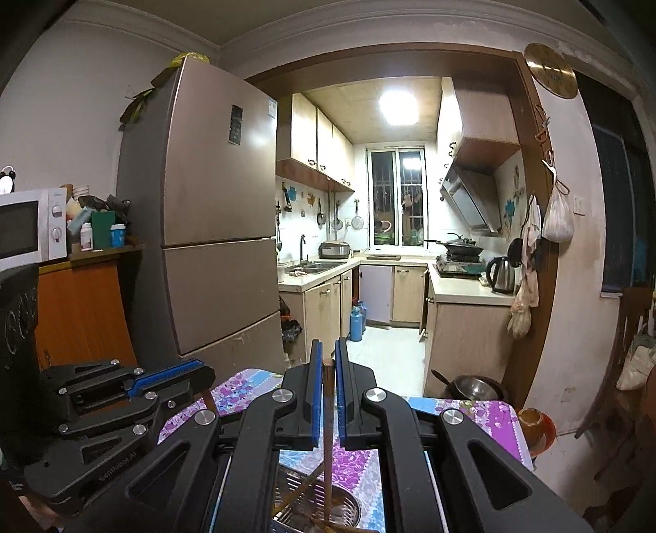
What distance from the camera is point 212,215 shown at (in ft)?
2.551

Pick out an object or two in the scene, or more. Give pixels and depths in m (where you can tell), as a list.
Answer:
- round metal strainer basket (345, 510)
- tall fridge (213, 229): 0.792 m
- metal bowl (471, 387): 1.187 m
- kitchen doorway (393, 286): 2.767 m

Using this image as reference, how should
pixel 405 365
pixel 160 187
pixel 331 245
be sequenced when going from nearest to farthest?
pixel 160 187
pixel 405 365
pixel 331 245

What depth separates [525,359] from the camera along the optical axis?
3.168 feet

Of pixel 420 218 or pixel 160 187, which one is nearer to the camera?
pixel 160 187

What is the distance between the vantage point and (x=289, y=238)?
7.992 ft

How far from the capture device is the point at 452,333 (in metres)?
1.278

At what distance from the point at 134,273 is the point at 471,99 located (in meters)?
1.883

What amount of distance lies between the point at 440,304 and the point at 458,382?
487 millimetres

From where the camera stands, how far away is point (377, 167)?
311.4 cm

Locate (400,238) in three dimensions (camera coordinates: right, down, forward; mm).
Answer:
(984, -539, 3236)

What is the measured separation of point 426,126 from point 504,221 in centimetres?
151.9

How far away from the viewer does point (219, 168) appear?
0.770 m

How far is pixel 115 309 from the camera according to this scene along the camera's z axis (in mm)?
660

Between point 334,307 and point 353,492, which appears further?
point 334,307

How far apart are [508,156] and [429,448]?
1.800 meters

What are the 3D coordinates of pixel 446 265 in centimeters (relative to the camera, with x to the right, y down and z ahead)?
(90.4, -10.8, 175.5)

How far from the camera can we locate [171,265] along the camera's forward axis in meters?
0.657
